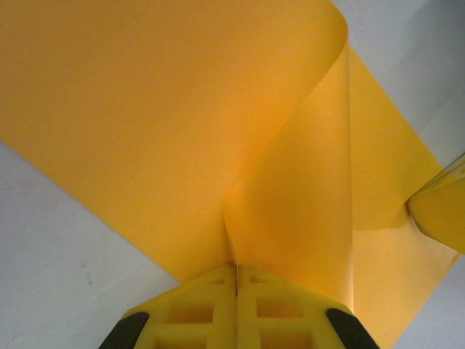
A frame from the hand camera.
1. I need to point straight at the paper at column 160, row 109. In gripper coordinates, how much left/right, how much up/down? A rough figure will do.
1 inch left / 2 inches up.
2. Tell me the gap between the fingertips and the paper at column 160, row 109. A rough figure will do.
2 inches.
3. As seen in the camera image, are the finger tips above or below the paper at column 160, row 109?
In the camera image, the finger tips are below the paper at column 160, row 109.
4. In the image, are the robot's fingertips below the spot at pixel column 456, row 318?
No.
